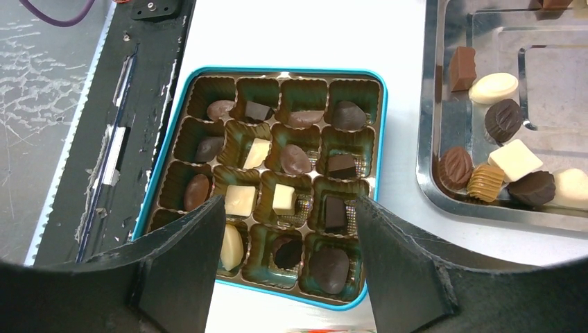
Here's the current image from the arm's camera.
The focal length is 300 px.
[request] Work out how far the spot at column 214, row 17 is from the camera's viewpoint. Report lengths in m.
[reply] 0.380
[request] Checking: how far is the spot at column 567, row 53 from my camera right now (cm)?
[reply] 27.2
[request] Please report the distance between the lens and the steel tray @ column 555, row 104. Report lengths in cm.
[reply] 25.9
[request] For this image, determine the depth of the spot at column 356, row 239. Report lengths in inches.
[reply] 9.0
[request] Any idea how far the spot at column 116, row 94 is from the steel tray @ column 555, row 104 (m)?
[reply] 0.460
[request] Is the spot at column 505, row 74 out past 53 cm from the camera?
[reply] no
